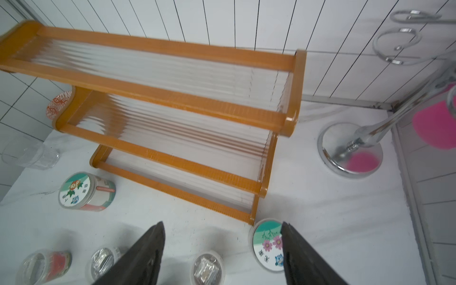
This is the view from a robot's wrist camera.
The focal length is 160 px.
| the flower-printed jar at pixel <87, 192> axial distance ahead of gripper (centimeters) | 23 |
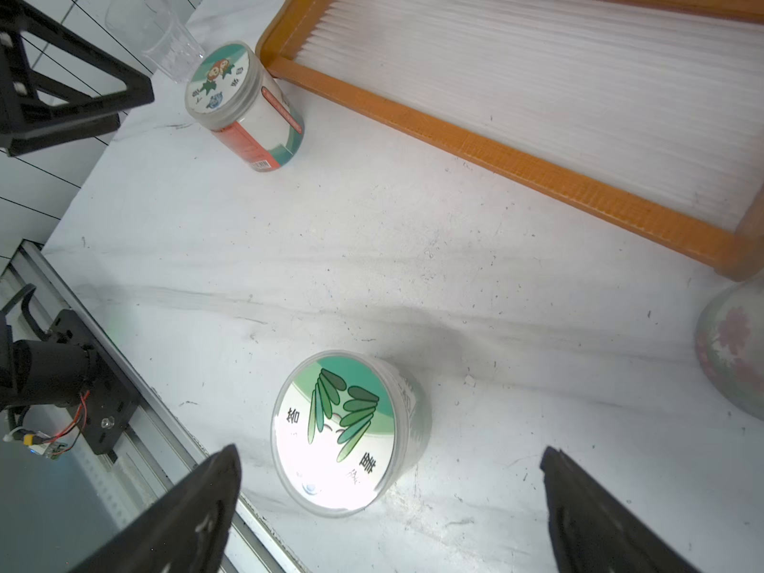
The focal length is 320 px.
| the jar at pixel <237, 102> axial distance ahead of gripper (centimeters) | 27 |
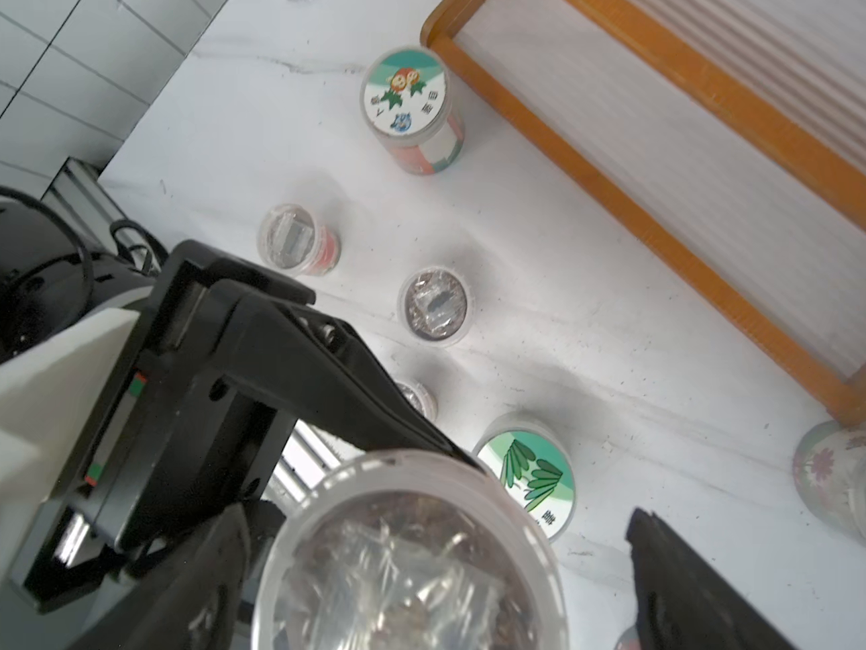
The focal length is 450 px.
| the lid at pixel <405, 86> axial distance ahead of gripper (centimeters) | 37 |
